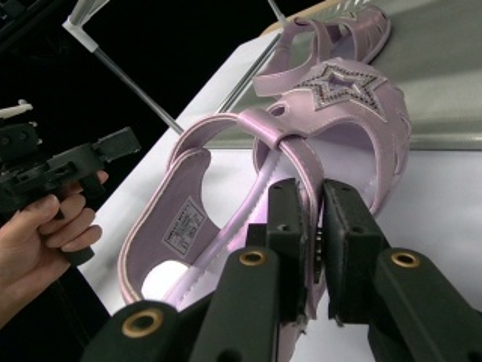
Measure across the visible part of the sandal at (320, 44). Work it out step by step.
True size ≈ 12.6 cm
Edge pixels: (267, 64), (388, 19)
Apparent size = √((388 − 267)² + (64 − 19)²) = 129 px
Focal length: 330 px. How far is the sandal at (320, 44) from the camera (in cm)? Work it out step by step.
Distance = focal length × true size / apparent size = 330 × 12.6 / 129 = 32.2 cm
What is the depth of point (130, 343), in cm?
5.2
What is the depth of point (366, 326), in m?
0.165
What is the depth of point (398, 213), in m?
0.193
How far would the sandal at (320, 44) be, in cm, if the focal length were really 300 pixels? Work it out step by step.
Distance = focal length × true size / apparent size = 300 × 12.6 / 129 = 29.3 cm
